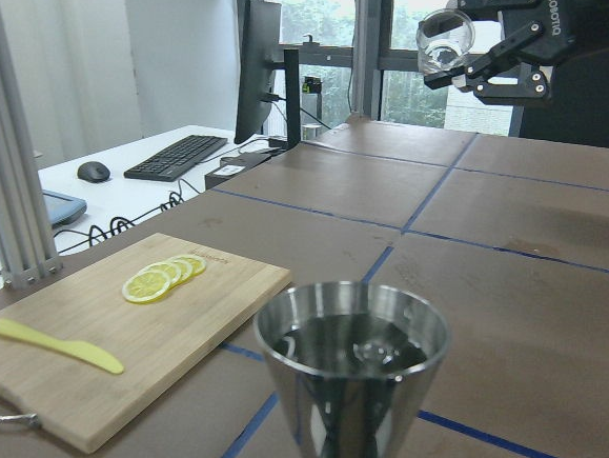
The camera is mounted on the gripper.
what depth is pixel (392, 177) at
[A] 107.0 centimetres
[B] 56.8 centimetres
A
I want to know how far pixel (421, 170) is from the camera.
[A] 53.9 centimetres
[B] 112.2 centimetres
B
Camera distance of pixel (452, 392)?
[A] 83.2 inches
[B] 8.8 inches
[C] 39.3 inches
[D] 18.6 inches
D
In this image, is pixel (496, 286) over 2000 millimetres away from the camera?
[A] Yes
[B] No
B
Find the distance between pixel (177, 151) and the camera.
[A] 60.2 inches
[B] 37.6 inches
A
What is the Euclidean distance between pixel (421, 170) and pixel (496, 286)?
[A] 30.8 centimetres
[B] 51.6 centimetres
B
